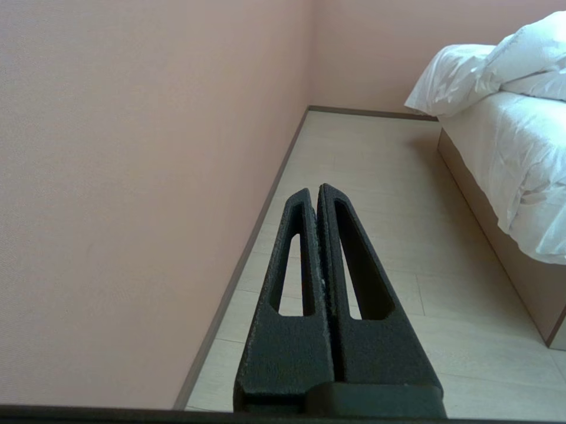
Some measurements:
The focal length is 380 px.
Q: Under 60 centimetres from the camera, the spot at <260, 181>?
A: Nope.
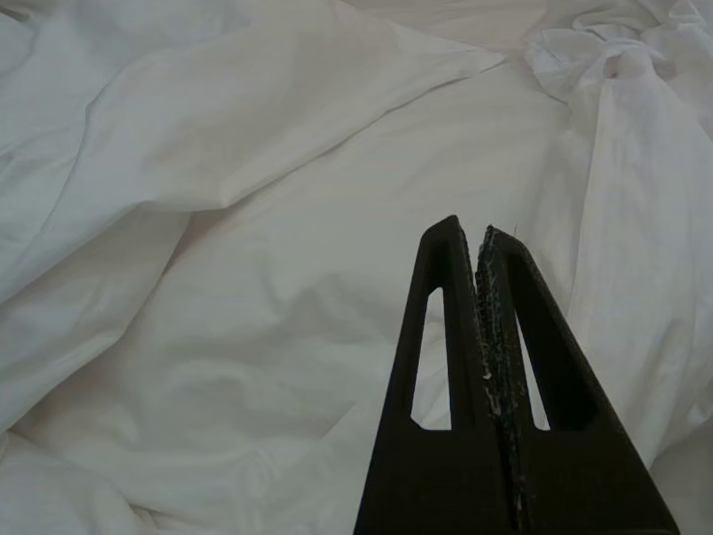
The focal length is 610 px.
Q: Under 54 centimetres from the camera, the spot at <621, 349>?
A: Yep.
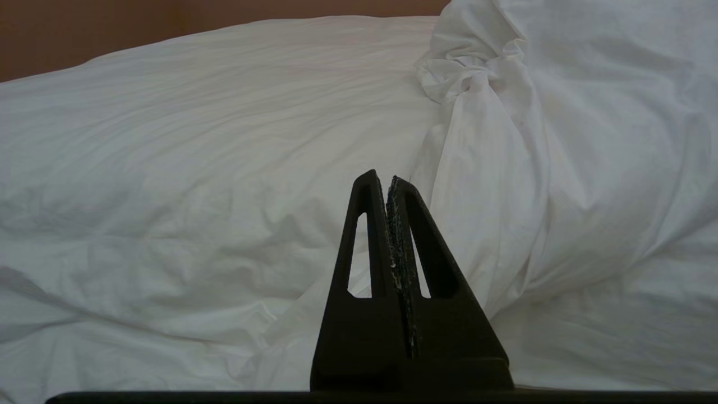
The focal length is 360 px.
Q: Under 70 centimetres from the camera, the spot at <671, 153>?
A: Yep.
